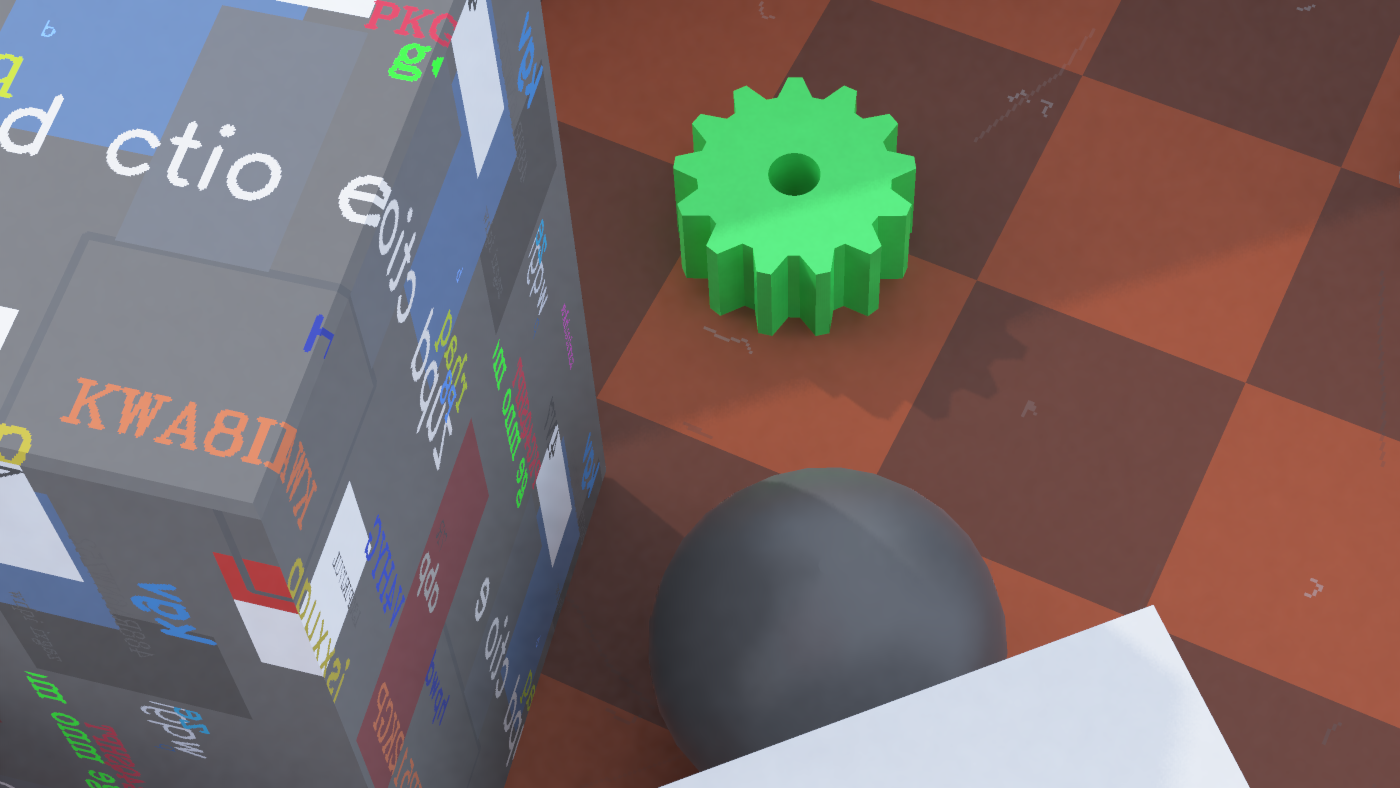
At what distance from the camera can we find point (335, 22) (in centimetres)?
21.0

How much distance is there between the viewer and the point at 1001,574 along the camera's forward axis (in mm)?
306

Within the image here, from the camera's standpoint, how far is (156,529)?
0.636ft

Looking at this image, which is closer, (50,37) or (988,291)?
(50,37)

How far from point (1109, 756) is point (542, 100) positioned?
0.270 feet

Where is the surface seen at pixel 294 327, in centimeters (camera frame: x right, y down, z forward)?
(-3.1, -0.5, 19.5)

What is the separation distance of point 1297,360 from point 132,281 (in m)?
0.17

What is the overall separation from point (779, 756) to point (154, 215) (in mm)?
77

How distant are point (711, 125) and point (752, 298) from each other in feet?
0.07

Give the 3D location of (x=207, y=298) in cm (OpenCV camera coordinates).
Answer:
(-3.8, -0.7, 19.6)

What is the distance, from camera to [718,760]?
26.9 centimetres

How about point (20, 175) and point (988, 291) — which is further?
point (988, 291)

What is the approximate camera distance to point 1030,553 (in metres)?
0.31

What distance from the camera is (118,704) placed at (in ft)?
0.76

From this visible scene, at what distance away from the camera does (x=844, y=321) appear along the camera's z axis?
325 millimetres

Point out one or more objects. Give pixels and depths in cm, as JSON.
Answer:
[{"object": "gear", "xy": [794, 206], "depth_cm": 31.7}]

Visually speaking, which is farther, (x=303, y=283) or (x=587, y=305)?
(x=587, y=305)

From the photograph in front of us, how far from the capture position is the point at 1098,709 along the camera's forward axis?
0.768ft
